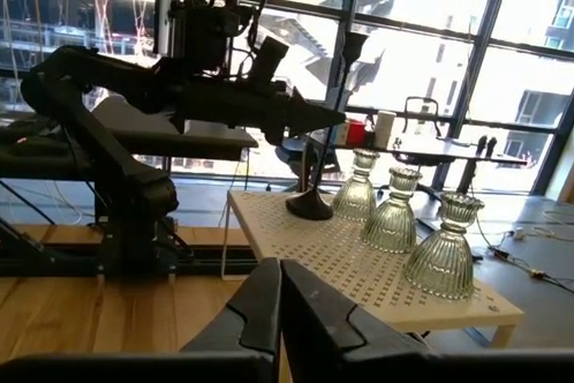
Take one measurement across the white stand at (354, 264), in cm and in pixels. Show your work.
True size ≈ 34.4 cm
Opposite edges: (231, 205), (507, 338)
Size in pixels = sqrt((507 - 231)^2 + (338 - 205)^2) = 306 px
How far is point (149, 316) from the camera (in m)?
0.509
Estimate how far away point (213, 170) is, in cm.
341.8
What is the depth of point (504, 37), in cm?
371.1
